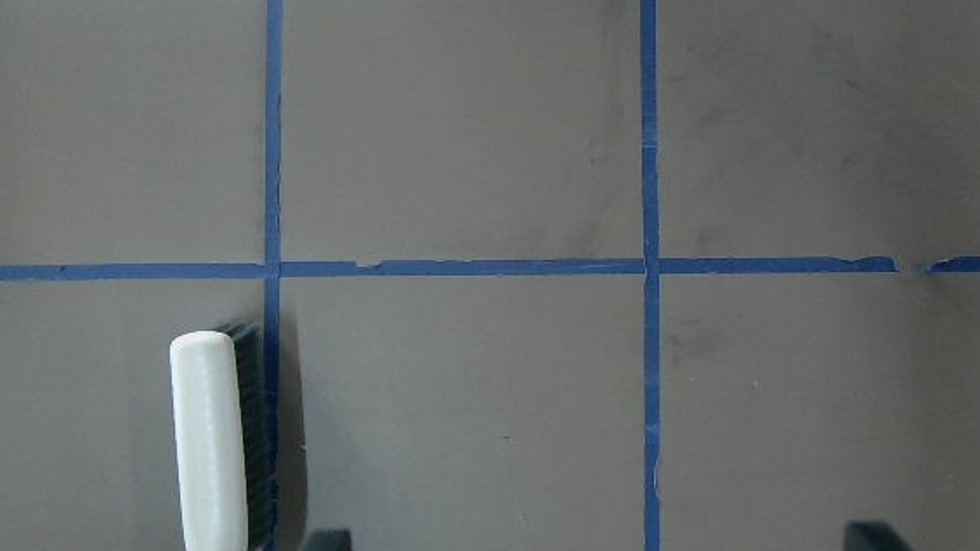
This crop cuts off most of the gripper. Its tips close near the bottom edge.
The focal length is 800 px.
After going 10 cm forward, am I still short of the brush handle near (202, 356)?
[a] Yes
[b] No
a
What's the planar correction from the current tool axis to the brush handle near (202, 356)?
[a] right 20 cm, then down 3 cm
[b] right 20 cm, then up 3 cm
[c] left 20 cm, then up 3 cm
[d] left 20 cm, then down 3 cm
d
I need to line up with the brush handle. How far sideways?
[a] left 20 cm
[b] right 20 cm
a
